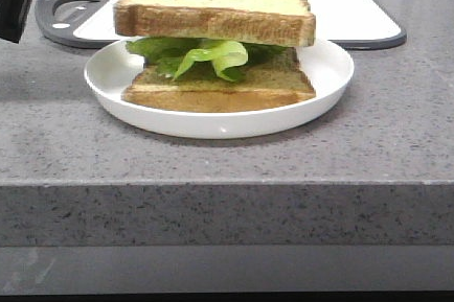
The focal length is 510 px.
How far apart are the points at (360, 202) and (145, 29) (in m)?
0.15
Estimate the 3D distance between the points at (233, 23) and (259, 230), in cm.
11.4
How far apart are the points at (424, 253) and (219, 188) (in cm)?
13.3
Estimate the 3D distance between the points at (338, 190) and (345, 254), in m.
0.06
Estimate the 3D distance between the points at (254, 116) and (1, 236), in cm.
14.8
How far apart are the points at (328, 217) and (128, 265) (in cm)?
12.3
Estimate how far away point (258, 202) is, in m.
0.26
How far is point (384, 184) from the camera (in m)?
0.26
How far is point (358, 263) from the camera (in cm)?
30.4
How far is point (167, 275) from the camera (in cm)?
30.6
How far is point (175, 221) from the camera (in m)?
0.27
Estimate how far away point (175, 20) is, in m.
0.29
